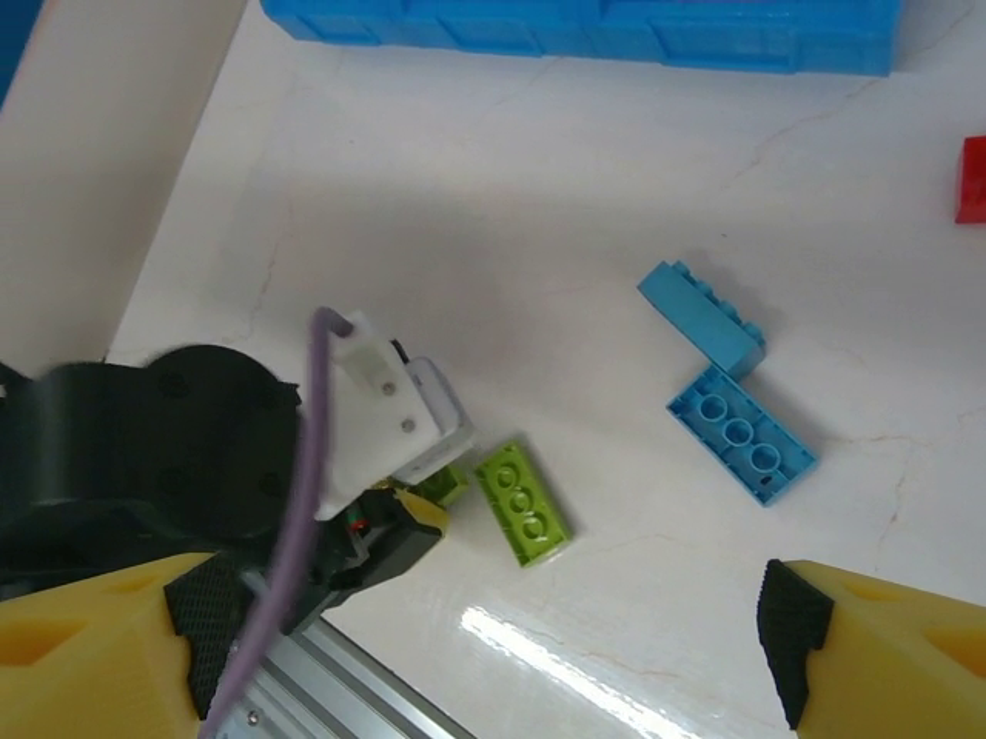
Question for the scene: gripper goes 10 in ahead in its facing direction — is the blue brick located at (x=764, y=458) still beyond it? No
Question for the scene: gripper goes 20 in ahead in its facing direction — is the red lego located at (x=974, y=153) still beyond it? No
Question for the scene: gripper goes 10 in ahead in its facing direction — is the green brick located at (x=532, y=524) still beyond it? No
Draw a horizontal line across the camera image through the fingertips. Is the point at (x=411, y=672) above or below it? Below
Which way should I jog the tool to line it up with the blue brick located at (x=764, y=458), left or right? right
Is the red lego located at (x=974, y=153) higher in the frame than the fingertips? Yes
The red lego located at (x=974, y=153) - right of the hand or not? Yes
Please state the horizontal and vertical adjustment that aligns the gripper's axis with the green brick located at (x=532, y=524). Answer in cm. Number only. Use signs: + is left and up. [-2.0, -15.4]
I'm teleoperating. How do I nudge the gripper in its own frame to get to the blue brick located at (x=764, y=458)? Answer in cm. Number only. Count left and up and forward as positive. [-12.1, -8.5, 15.7]
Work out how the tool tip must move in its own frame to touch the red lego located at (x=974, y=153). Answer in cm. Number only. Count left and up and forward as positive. [-20.0, 4.0, 20.0]
